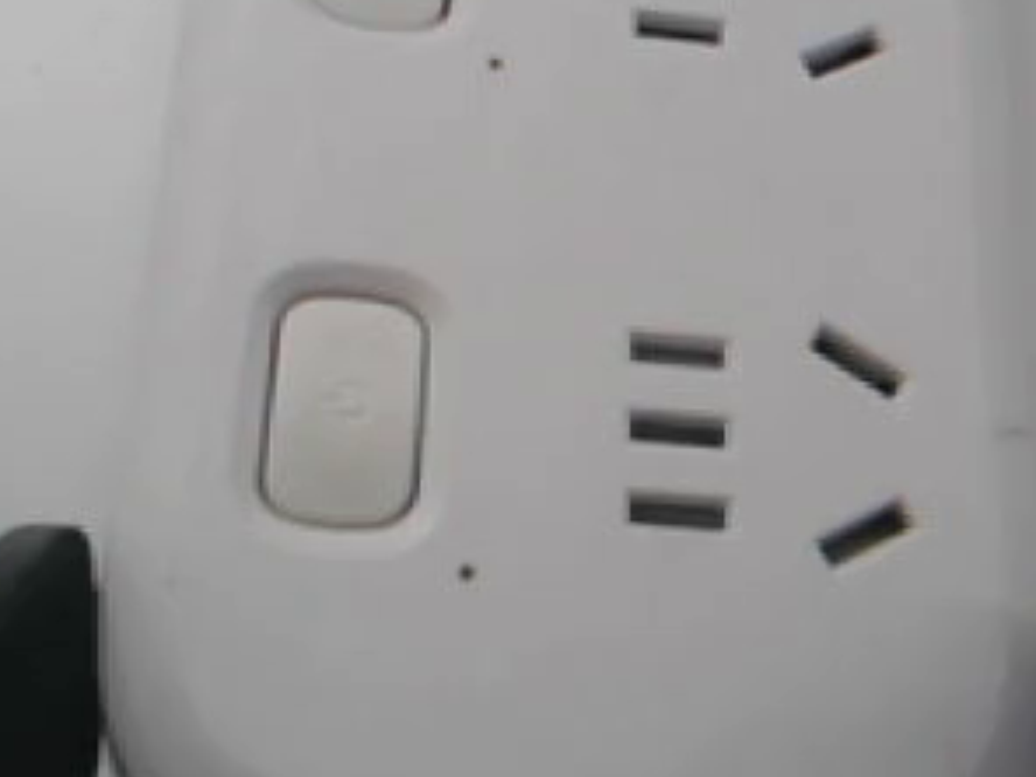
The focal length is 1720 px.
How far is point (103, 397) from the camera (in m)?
0.157
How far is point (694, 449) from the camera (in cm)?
12.0
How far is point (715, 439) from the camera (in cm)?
12.1
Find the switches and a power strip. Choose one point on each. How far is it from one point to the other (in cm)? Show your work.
Switches: at (341, 400), depth: about 11.7 cm
Power strip: at (610, 197), depth: about 12.6 cm
Gap in the image plane: about 2.3 cm
Depth gap = 12.6 - 11.7 = 0.9 cm
Distance = sqrt(gap in the image plane^2 + depth gap^2) = sqrt(2.3^2 + 0.9^2) = 2.5 cm
